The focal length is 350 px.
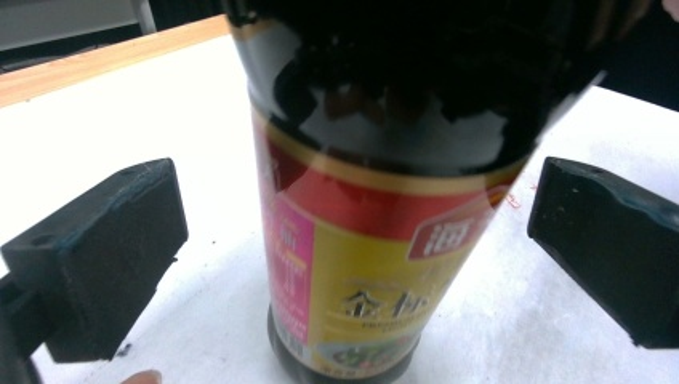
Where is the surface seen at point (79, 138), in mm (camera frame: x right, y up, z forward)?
(-207, 43, 274)

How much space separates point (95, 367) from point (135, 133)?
23.2 centimetres

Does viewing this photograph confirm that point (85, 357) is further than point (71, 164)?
No

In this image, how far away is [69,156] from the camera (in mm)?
253

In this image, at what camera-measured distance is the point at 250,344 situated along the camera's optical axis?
209 mm

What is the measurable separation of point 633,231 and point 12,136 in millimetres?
332

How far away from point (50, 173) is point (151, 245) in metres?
0.22

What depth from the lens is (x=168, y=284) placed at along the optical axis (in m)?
0.21

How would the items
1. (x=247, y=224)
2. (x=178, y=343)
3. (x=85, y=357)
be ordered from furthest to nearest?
(x=247, y=224) → (x=178, y=343) → (x=85, y=357)

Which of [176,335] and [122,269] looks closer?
[122,269]

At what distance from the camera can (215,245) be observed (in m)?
0.26

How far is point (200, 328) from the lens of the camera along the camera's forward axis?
199mm

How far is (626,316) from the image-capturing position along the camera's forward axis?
6.9 centimetres

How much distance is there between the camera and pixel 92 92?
0.34 metres

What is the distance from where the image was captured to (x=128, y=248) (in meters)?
0.07

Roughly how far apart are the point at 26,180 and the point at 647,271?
295 mm

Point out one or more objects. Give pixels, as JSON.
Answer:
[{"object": "bottle", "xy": [385, 232]}]

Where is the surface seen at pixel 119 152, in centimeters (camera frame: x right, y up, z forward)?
(-18.3, 3.3, 28.6)
